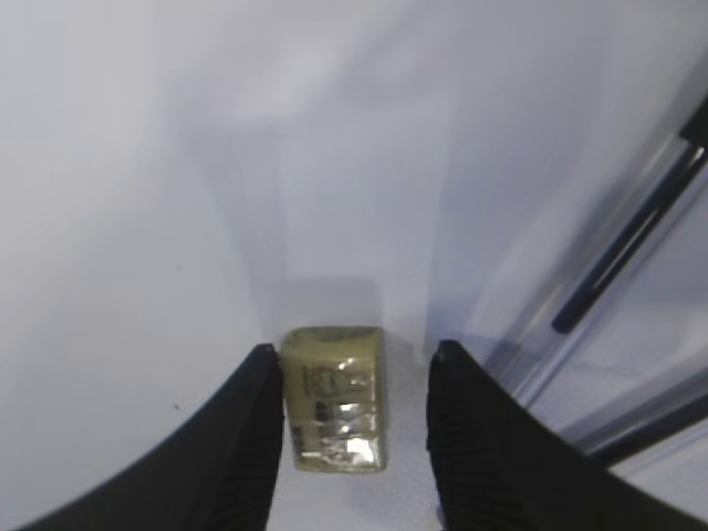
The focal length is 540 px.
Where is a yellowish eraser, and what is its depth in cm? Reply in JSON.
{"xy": [333, 401], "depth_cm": 12.0}
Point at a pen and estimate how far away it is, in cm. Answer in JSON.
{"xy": [625, 250], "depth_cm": 11.1}
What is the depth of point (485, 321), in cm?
12.1
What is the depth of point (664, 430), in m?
0.124
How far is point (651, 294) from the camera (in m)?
0.114
